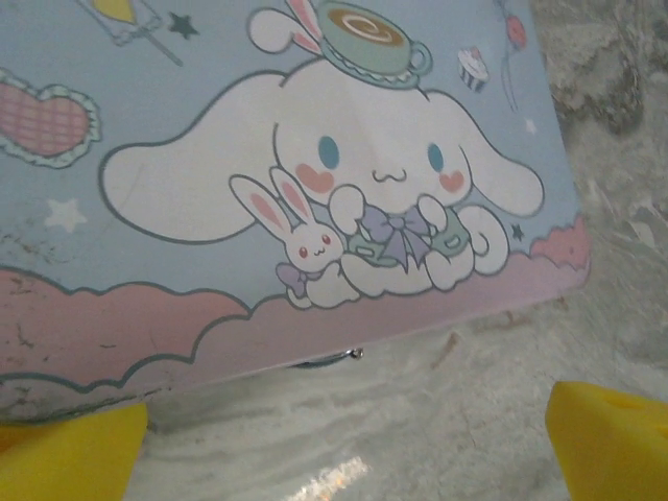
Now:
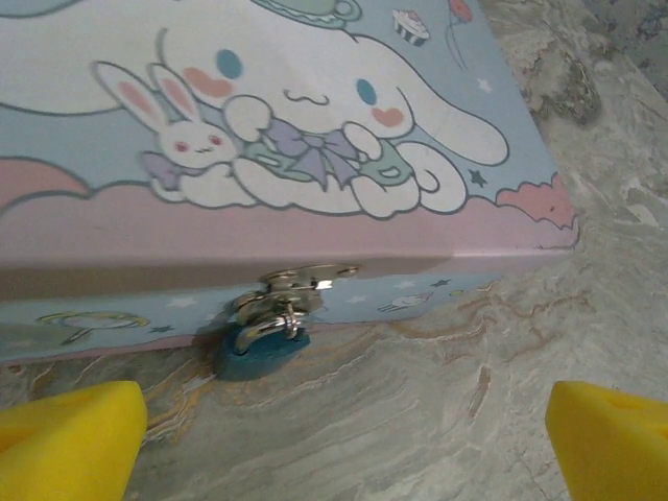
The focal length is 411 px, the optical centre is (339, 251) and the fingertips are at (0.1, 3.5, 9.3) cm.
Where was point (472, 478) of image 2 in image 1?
[417, 416]
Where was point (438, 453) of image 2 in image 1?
[396, 390]
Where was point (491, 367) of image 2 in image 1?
[460, 334]
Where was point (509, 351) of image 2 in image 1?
[480, 324]
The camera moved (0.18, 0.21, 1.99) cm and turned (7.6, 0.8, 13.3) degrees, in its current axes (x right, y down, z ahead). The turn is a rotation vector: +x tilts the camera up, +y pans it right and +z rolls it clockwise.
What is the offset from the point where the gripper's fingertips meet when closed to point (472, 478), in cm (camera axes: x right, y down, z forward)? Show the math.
In image 1: (417, 416)
Lens distortion: small
Corrected for the turn = (417, 416) rotated by (-7.6, -0.8, -13.3) degrees = (460, 458)
Disparity in y = 458 − 478 = -20 px
Pixels from centre = 458 − 251 = 207 px
Depth = (focal length × move down − pixels from centre × move ahead) / disparity = (411 × 0.21 − 207 × 1.99) / (-20) = (86.31 − 411.93) / (-20) = -325.62 / (-20) = 16.3 cm
Right of the camera ≈ 5.4 cm
Down from the camera ≈ 9.1 cm
Offset = (right, down, depth) − fingertips = (5.4, 9.1, 16.3) − (0.1, 3.5, 9.3) = (5.3, 5.6, 7.0) cm
Between the fingers? no
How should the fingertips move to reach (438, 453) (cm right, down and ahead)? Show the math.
In image 1: (396, 390)
Lens distortion: small, but there's too little parallax to triangulate reliably
Depth by eye ≈ 15.2 cm
Right of the camera = (x − centre x) × depth / focal length = (438 − 339) × 15.2 / 411 = 3.7 cm
Down from the camera = (y − centre y) × depth / focal length = (453 − 251) × 15.2 / 411 = 7.5 cm
Offset = (right, down, depth) − fingertips = (3.7, 7.5, 15.2) − (0.1, 3.5, 9.3) = (3.6, 4.0, 5.9) cm
Between the fingers? no
